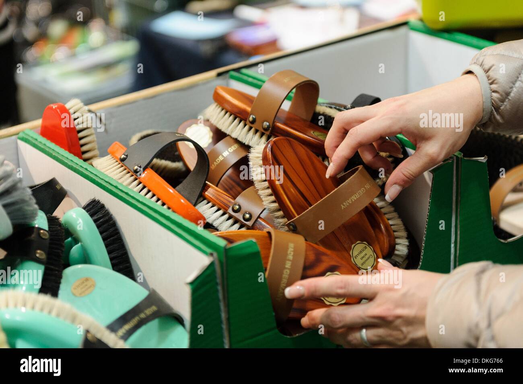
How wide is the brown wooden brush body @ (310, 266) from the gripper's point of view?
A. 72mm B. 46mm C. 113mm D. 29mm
A. 72mm
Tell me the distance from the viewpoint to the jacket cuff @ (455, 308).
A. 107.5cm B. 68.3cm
B. 68.3cm
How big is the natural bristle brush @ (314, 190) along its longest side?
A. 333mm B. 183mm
B. 183mm
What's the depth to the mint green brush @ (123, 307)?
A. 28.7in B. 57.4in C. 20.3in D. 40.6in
A. 28.7in
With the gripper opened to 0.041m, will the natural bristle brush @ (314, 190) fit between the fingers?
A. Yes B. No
B. No
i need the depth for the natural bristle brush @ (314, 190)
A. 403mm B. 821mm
B. 821mm
